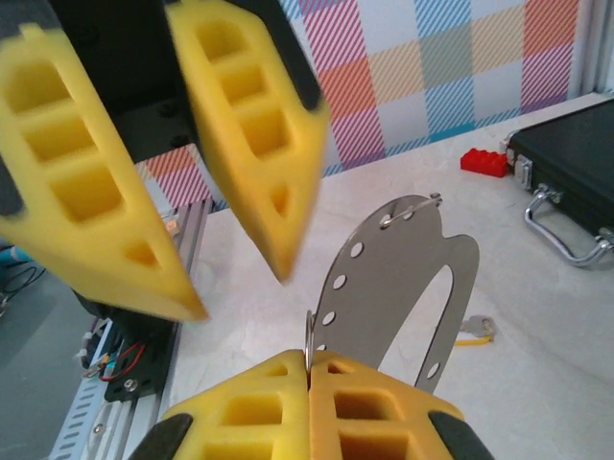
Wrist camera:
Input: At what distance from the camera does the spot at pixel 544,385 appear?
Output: 302 mm
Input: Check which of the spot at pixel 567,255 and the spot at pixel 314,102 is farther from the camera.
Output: The spot at pixel 567,255
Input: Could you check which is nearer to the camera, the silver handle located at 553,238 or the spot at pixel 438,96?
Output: The silver handle located at 553,238
